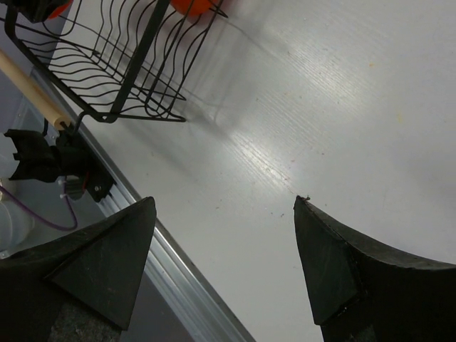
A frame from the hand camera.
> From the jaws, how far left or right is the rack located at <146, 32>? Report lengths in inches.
Left: 3.6 inches
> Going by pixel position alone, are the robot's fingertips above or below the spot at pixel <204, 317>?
Above
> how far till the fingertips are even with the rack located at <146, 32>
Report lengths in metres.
0.227 metres
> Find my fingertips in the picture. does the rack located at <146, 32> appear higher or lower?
Higher
